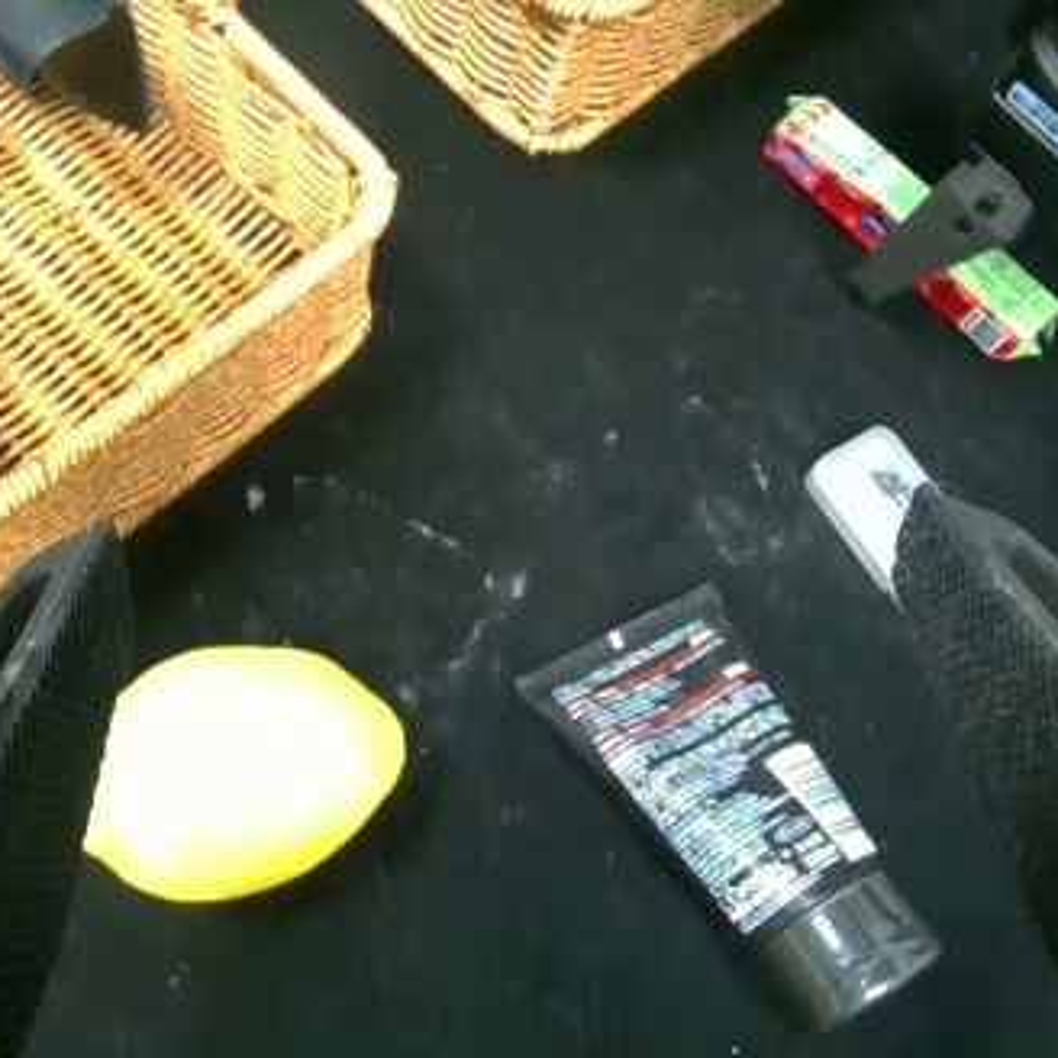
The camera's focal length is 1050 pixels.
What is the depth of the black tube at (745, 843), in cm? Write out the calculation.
Real size ≈ 12.8 cm
Edge pixels: (612, 632), (853, 1014)
Apparent size = √((853 − 612)² + (1014 − 632)²) = 452 px
Depth = focal length × real size / apparent size = 1050 × 12.8 / 452 = 29.7 cm
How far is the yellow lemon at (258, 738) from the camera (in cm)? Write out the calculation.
Real size ≈ 6.4 cm
Edge pixels: (221, 898), (279, 649)
Apparent size = √((279 − 221)² + (898 − 649)²) = 256 px
Depth = focal length × real size / apparent size = 1050 × 6.4 / 256 = 26.2 cm
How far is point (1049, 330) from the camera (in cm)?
40.7
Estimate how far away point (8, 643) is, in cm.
9.9
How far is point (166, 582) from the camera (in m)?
0.33
